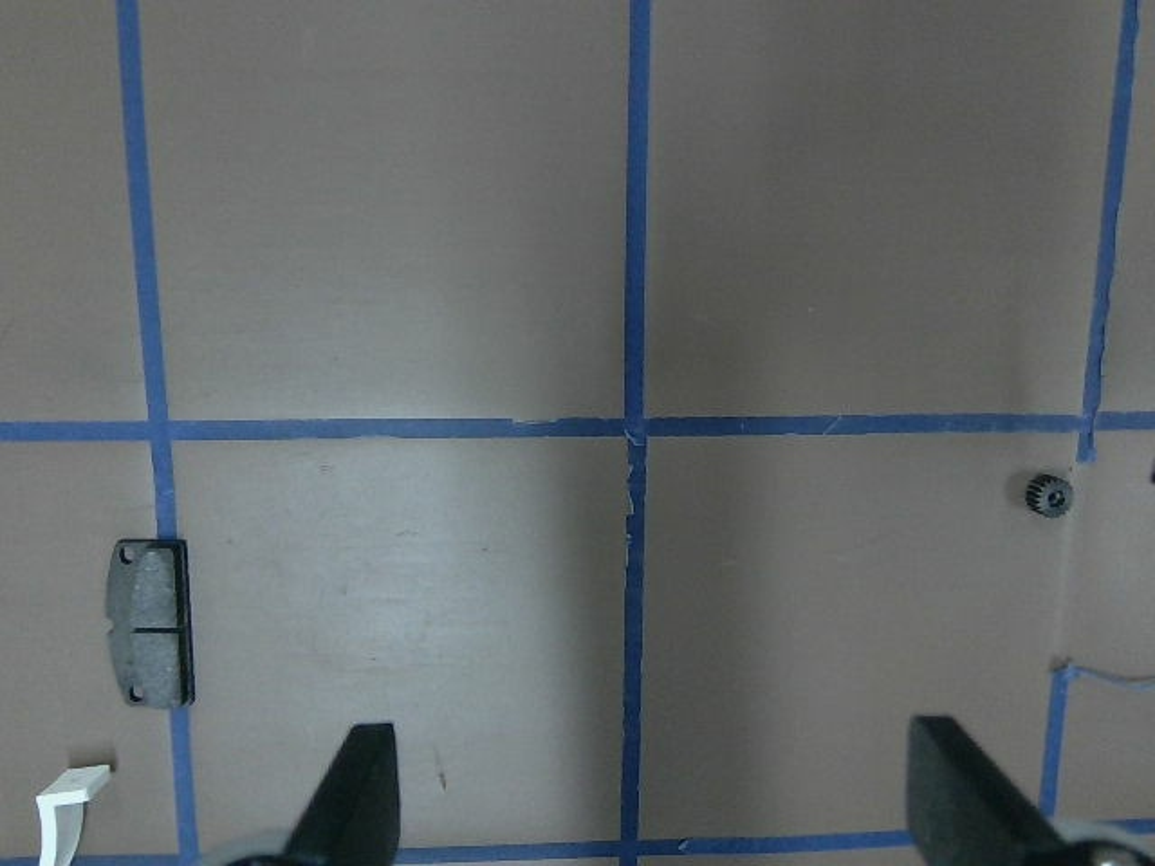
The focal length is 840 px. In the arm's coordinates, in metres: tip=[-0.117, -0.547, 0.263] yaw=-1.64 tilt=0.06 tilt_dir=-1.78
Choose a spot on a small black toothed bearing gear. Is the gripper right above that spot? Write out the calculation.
Small black toothed bearing gear: pixel (1049, 495)
Where the gripper would land: (579, 482)
Error right in the image ≈ 0.252 m
Error up in the image ≈ -0.015 m
Image right, in the arm's axes = (cos(yaw), sin(yaw)) = (cos(-1.64), sin(-1.64)) = (-0.069, -0.998)
Image up, in the arm's axes = (-sin(yaw), cos(yaw)) = (0.998, -0.069)
Move = error right * image right + error up * image up = 0.252 * (-0.069, -0.998) + (-0.015) * (0.998, -0.069) = (-0.032, -0.250) m
Goal = tip + move = (-0.117, -0.547) + (-0.032, -0.250) = (-0.149, -0.797) m
Distance to move = sqrt((-0.032)^2 + (-0.250)^2) = 0.252 m
Lined up (within 0.02 m)? 0.252 >= 0.02, so no
